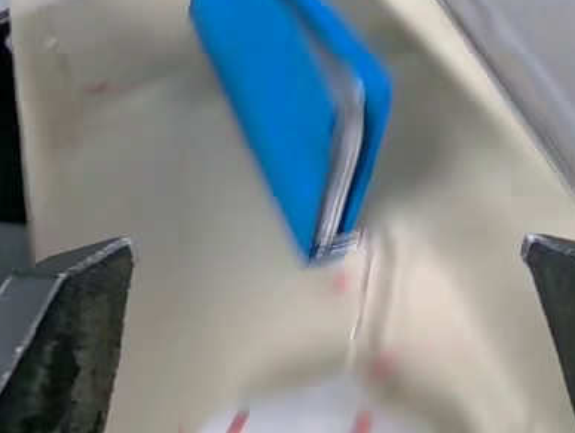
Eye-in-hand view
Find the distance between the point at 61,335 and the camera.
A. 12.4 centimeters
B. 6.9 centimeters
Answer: B.
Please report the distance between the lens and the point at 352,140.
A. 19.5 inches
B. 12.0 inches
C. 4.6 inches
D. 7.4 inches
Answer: D.
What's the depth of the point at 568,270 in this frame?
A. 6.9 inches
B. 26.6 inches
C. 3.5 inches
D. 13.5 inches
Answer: C.
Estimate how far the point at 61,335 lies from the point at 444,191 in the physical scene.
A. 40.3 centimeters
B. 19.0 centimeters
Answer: B.
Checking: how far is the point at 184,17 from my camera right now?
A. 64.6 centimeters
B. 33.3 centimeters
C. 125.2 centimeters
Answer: B.
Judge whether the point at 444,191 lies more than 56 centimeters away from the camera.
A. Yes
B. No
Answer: B.
